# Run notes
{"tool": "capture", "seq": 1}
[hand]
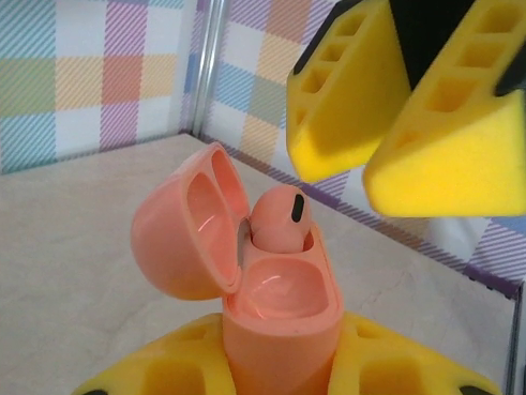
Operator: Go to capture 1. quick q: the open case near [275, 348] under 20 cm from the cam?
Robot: yes
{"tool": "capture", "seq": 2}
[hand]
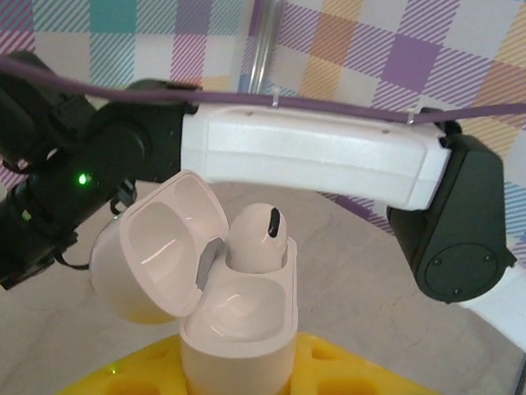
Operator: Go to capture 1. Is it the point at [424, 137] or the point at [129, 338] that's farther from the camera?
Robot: the point at [129, 338]
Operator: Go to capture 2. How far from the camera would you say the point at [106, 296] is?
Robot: 6.8 cm
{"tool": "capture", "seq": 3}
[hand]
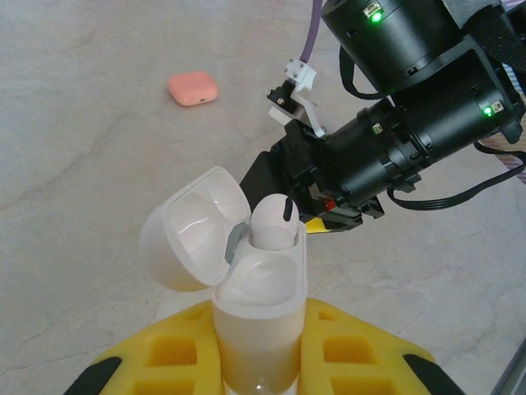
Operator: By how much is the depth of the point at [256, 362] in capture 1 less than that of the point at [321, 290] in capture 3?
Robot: 24.7 cm
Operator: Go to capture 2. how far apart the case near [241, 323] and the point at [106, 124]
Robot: 22.3 cm
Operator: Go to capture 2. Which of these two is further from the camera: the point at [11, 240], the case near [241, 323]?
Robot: the point at [11, 240]
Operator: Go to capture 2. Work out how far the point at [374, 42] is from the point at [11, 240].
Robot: 74.3 cm
